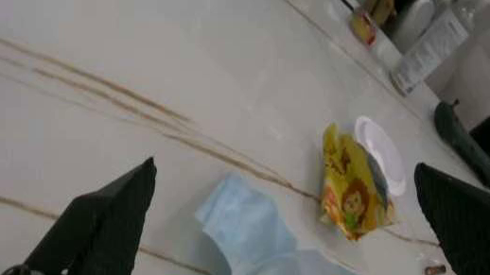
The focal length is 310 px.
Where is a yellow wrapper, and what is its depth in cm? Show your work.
Position in the image: (355, 201)
Opposite edges: (323, 181), (385, 181)
Span in the image = 385 - 323 = 62 px
True span ≈ 5.8 cm
Distance = focal length · true span / span in the image = 310 · 5.8 / 62 = 29.0 cm
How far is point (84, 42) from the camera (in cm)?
21.5
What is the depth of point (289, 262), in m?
0.248
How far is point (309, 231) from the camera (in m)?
0.280
